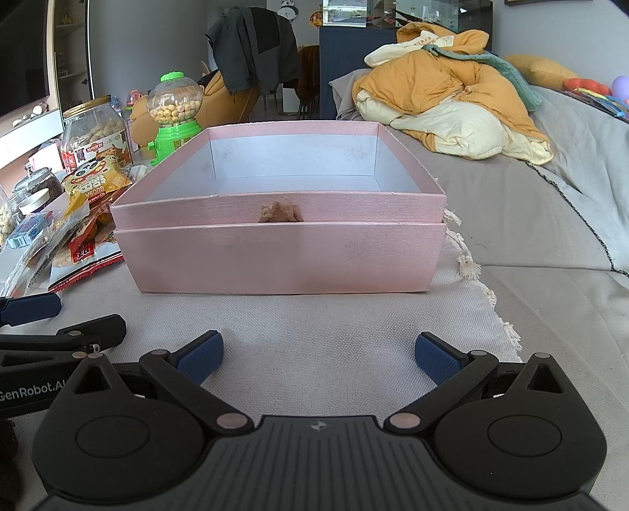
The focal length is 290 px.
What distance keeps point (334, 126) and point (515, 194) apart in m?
0.447

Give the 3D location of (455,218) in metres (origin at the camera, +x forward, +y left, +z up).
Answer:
(0.265, -0.136, 0.045)

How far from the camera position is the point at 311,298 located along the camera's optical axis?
0.171 metres

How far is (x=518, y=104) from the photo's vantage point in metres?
0.633

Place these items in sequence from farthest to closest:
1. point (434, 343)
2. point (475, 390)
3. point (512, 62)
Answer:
point (512, 62)
point (434, 343)
point (475, 390)

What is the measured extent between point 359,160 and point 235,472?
1.070ft

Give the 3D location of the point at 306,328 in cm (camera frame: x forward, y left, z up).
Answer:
(16.1, 0.6, -3.5)

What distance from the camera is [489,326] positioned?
157 millimetres

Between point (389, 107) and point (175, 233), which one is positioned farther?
point (389, 107)

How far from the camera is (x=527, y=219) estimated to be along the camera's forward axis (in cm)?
43.7

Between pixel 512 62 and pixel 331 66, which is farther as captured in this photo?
pixel 331 66

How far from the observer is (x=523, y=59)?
68.5cm

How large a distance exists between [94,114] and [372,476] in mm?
499

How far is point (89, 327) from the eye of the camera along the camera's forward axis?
11.1 centimetres

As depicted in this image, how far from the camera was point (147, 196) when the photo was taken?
167mm

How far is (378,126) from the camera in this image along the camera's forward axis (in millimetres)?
277

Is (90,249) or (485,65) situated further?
(485,65)

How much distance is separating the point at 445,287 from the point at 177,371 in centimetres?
16.9

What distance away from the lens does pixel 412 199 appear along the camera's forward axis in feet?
0.440

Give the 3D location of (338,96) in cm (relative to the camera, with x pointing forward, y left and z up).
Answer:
(129.6, -10.4, 84.0)

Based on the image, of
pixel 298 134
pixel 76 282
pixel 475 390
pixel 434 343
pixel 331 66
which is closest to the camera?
pixel 475 390

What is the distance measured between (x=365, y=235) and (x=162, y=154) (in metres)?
0.375

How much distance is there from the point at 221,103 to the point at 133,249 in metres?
1.437
